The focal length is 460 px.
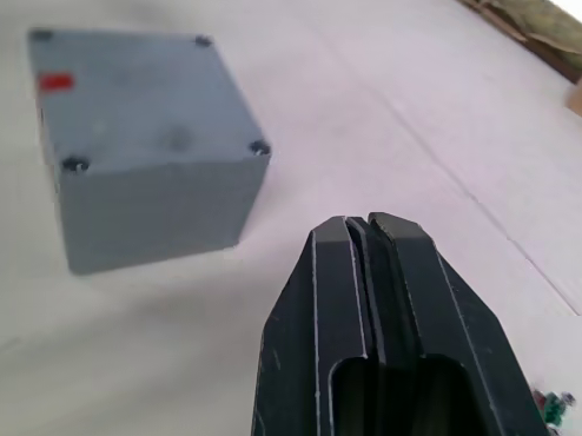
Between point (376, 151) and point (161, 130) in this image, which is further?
point (376, 151)

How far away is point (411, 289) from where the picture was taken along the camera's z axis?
0.217 feet

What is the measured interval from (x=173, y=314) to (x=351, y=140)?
15.5 centimetres

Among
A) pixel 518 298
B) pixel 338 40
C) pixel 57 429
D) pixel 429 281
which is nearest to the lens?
pixel 429 281

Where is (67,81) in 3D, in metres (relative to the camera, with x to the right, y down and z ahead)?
(-0.071, -0.044, 0.152)

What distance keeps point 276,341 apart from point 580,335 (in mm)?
234

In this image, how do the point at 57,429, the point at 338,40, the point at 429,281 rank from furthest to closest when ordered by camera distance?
the point at 338,40 → the point at 57,429 → the point at 429,281

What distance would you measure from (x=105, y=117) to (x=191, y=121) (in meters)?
0.026

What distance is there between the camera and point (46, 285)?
163mm

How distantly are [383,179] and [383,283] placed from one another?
0.657ft

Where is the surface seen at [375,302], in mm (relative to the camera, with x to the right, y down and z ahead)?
(12, 12, 67)

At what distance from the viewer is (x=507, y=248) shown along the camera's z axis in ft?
0.862

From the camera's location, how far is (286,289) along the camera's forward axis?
7.1cm

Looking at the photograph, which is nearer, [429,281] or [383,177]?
[429,281]

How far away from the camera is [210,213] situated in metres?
0.169

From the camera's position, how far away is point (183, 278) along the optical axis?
0.182 meters

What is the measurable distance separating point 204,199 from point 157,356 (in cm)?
5.5

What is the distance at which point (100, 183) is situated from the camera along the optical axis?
5.37 inches

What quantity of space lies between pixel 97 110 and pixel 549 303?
23.6 cm

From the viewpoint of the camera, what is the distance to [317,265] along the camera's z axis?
0.072m

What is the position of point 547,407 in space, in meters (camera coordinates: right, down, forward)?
(0.112, 0.083, 0.195)

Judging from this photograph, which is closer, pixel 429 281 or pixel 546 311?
pixel 429 281

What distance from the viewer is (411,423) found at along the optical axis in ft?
0.208
